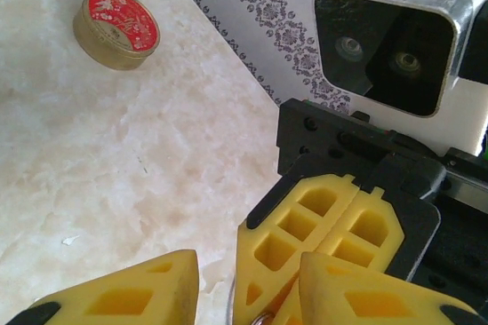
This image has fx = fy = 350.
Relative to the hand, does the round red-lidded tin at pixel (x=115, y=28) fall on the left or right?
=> left
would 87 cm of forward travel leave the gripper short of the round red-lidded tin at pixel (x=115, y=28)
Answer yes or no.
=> no
